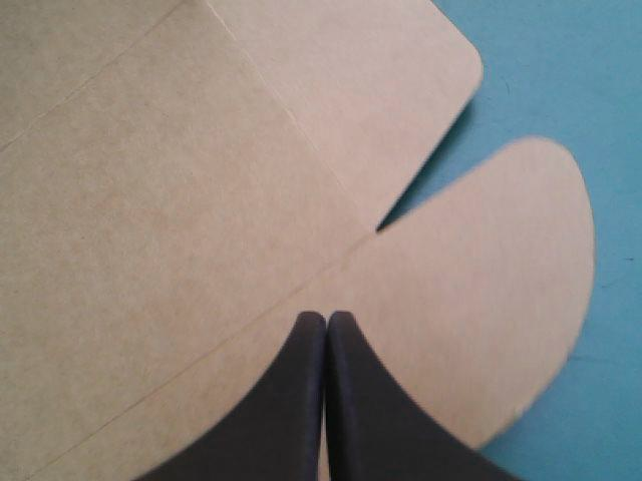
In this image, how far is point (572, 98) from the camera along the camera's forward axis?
268mm

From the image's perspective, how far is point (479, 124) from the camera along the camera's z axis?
273mm

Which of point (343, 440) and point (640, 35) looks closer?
point (343, 440)

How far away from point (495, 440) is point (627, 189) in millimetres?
139

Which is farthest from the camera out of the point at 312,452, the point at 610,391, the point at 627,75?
the point at 627,75

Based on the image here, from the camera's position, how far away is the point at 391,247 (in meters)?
0.254

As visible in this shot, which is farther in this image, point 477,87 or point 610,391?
point 477,87

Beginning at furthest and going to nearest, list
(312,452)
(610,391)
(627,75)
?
1. (627,75)
2. (610,391)
3. (312,452)

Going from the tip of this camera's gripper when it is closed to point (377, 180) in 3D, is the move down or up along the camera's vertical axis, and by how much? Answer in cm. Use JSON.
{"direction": "up", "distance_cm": 5.2}

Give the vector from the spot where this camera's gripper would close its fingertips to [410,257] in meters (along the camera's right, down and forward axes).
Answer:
(0.045, -0.012, 0.129)

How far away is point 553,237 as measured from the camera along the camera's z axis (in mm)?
247

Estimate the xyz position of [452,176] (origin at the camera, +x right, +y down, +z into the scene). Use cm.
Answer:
(7.2, -2.2, 26.9)

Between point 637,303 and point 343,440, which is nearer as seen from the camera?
point 343,440

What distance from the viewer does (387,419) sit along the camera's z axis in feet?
0.245

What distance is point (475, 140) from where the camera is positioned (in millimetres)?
271

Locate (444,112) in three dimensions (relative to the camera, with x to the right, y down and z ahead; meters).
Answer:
(0.069, -0.058, 0.273)

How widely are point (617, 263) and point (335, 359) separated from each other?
203 mm

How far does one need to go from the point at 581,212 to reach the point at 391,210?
93 mm

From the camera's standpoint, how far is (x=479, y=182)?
0.260 metres

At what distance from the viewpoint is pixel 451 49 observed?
28.4 centimetres

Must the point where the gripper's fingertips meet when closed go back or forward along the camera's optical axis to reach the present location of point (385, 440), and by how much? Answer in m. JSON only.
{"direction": "back", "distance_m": 0.054}

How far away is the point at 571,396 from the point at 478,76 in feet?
0.555

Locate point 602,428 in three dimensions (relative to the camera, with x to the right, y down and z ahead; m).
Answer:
(0.127, 0.095, 0.224)

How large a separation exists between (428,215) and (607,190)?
89 millimetres

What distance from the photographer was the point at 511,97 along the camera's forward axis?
0.274m

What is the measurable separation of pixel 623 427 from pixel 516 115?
159 millimetres

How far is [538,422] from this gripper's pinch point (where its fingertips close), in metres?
0.158
